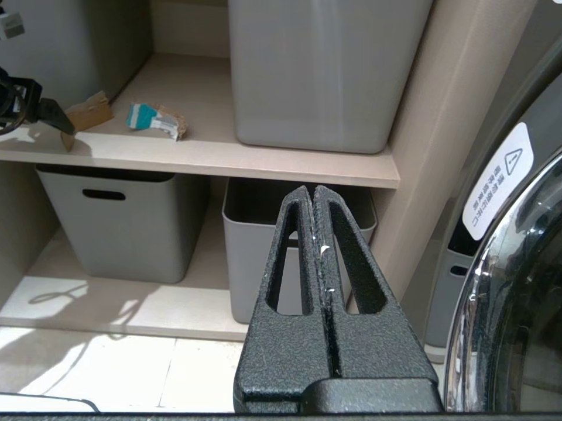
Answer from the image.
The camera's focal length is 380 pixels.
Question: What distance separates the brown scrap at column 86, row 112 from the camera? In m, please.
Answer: The camera is 0.601m from the brown scrap at column 86, row 112.

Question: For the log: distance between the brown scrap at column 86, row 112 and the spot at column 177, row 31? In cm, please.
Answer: The distance is about 35.1cm.

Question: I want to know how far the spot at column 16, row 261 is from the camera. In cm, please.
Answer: The depth is 83.3cm.

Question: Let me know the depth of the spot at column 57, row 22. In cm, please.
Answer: About 52.9cm.

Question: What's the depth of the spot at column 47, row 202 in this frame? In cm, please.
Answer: The depth is 92.9cm.

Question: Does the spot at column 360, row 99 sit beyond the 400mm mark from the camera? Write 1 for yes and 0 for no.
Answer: 1

